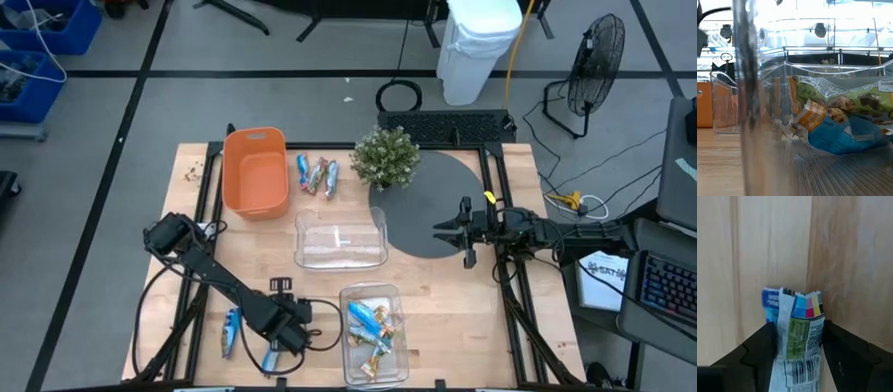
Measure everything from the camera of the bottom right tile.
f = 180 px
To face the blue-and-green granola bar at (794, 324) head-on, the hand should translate 0.3 cm left and 0.9 cm up.
